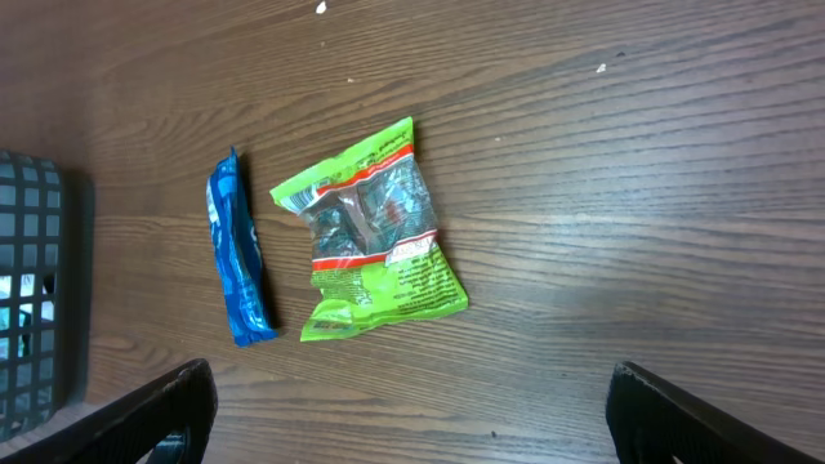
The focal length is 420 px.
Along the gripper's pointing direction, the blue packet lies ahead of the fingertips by 281 mm.
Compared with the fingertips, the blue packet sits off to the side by 166 mm left.
